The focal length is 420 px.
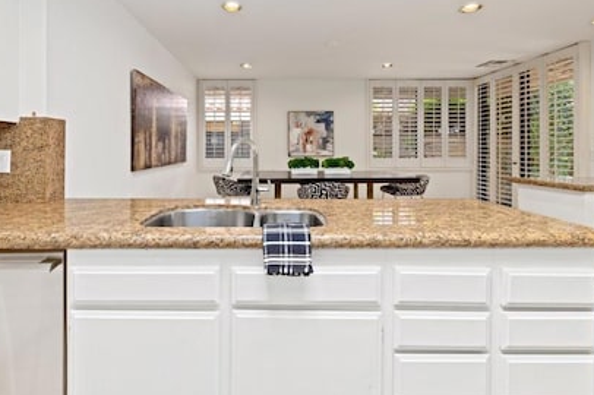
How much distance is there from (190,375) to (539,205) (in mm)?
3572

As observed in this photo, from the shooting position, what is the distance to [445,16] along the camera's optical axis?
3.87m

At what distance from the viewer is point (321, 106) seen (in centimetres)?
757

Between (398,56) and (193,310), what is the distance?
5.06 m

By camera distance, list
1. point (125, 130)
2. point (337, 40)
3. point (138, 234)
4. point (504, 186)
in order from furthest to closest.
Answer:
point (504, 186) → point (337, 40) → point (125, 130) → point (138, 234)

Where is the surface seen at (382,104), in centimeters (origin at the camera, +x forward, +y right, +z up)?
(770, 153, 171)

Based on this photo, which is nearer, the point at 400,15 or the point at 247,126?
the point at 400,15

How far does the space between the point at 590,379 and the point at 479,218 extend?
62 centimetres

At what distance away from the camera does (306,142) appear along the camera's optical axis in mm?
7610

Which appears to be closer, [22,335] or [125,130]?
[22,335]

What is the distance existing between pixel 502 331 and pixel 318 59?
479 cm

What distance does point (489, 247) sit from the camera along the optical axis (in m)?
1.51

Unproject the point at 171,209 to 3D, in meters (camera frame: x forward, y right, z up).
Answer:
(2.02, -0.61, -0.05)

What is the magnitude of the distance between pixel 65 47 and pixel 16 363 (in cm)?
169

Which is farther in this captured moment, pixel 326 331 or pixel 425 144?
pixel 425 144

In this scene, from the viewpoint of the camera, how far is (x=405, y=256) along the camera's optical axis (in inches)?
59.2

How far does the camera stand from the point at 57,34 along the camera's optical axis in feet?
7.18

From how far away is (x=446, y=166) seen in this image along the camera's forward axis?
789cm

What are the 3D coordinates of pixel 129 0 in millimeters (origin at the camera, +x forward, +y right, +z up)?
(3151, -1340, 1572)

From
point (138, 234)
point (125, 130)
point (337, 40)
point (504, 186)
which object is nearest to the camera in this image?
point (138, 234)

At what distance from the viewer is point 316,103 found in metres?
7.57

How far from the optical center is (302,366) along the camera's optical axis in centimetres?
152

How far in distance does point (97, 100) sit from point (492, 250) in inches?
98.2
